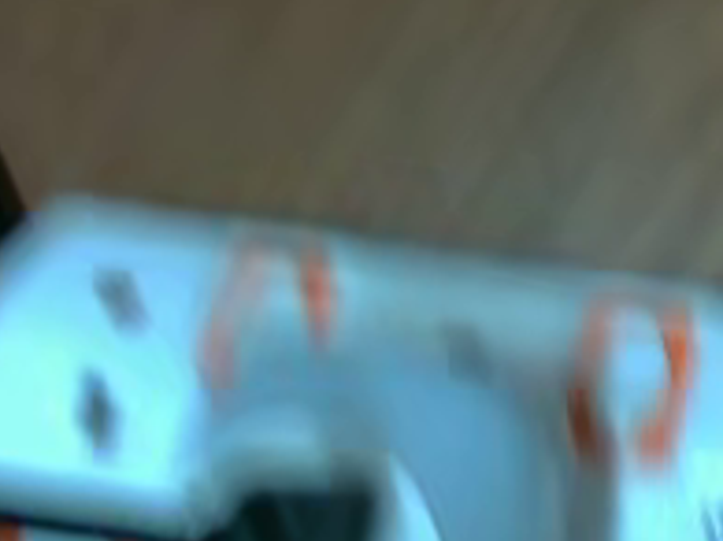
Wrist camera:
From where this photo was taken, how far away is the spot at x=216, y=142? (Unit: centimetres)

22.1

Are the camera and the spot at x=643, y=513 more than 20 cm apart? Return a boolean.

False

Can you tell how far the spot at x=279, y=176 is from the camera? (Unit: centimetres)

21.5

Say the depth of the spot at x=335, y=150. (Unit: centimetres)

21.1

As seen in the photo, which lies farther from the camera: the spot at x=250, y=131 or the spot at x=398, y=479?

spot at x=250, y=131

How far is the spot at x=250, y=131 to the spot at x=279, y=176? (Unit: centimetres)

1.0

